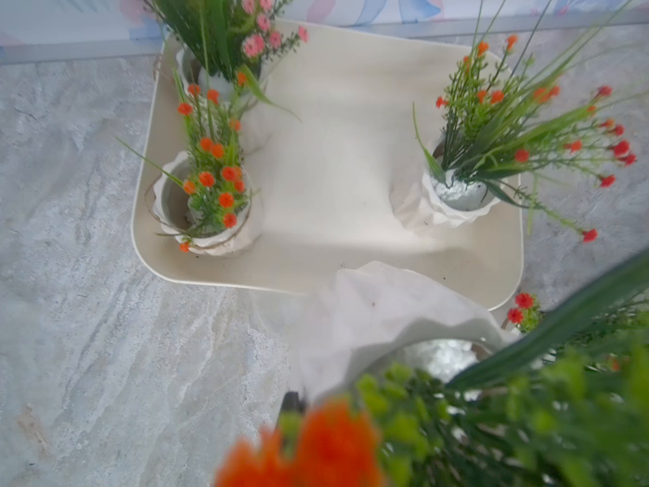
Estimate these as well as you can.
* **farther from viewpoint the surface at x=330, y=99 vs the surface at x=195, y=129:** The surface at x=330, y=99.
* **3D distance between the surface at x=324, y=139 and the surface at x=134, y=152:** 22.9 centimetres.
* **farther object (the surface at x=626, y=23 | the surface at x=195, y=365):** The surface at x=626, y=23.
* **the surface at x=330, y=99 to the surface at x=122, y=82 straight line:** 25.9 centimetres.
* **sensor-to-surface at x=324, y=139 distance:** 34.3 centimetres.
